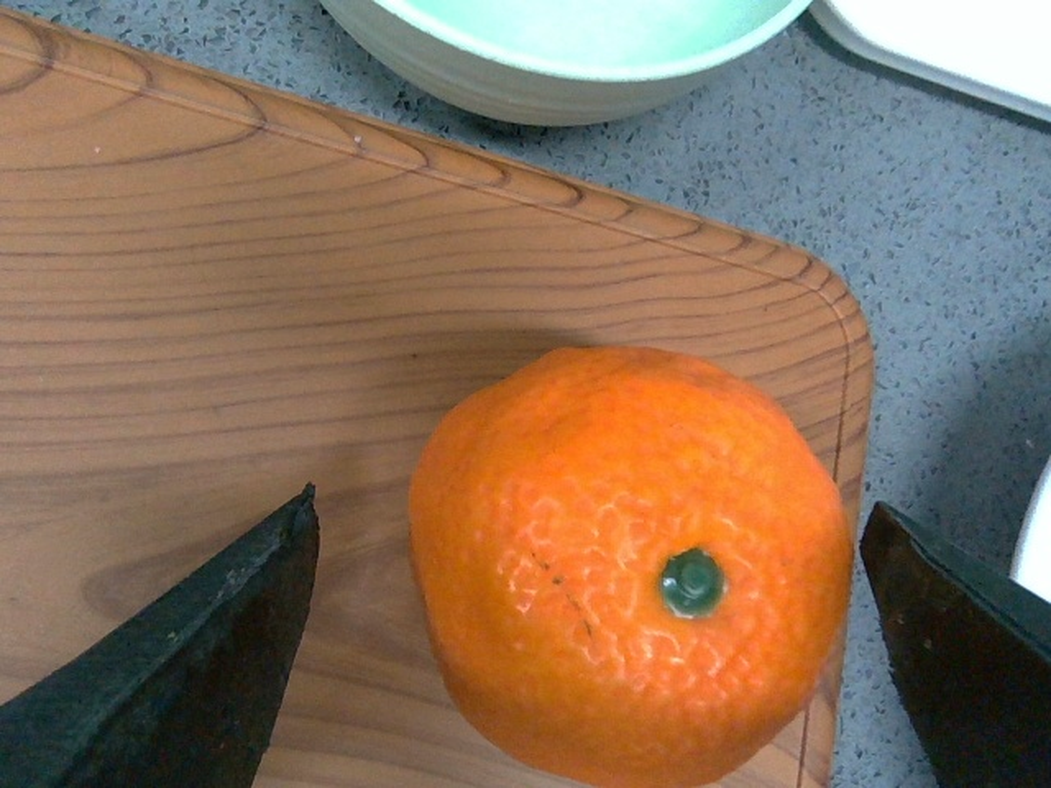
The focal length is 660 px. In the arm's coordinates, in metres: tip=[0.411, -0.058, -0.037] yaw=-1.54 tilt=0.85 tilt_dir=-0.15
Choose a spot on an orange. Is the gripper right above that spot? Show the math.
Orange: pixel (631, 558)
Where the gripper would land: (591, 522)
Offset right in the image: about 0.000 m
Offset up in the image: about -0.007 m
Image right, in the arm's axes = (cos(yaw), sin(yaw)) = (cos(-1.54), sin(-1.54)) = (0.031, -1.000)
Image up, in the arm's axes = (-sin(yaw), cos(yaw)) = (1.000, 0.031)
Move = offset right * image right + offset up * image up = 0.000 * (0.031, -1.000) + (-0.007) * (1.000, 0.031) = (-0.007, 0.000) m
Target = tip + move = (0.411, -0.058) + (-0.007, 0.000) = (0.404, -0.058) m
Length of the move = sqrt((-0.007)^2 + 0.000^2) = 0.007 m
Lined up (within 0.02 m)? 0.007 < 0.02, so yes
